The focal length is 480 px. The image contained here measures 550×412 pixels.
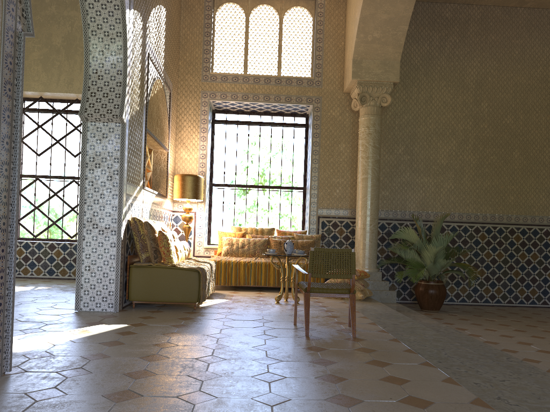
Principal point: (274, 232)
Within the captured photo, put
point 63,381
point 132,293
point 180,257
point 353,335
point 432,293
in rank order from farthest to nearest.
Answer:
point 432,293 → point 180,257 → point 132,293 → point 353,335 → point 63,381

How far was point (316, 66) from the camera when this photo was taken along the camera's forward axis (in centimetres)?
1298

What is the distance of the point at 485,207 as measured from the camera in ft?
43.2

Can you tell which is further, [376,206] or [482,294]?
[482,294]

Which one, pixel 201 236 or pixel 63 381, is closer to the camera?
pixel 63 381

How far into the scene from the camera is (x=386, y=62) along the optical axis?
39.2ft

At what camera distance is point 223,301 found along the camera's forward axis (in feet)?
31.4

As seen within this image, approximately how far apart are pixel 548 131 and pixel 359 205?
234 inches

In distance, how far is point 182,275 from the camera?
8.18 metres

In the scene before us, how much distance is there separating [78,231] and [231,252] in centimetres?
482

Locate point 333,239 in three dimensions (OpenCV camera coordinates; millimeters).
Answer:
(1589, 191, 12964)

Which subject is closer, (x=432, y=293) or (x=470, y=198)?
(x=432, y=293)

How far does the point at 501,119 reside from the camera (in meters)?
13.2

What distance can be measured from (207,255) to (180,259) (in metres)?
3.67

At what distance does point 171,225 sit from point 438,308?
709 centimetres

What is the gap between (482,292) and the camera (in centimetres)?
1313

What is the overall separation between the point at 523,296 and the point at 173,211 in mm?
9922

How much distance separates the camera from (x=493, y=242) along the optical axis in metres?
13.2

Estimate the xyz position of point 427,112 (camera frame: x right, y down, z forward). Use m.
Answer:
(4.21, -3.32, 13.11)

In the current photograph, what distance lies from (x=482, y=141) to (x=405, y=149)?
7.06ft

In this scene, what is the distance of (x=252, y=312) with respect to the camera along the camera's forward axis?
828 cm

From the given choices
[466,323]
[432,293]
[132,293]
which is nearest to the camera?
[132,293]

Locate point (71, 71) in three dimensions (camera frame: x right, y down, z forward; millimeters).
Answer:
(-5431, -4319, 12706)
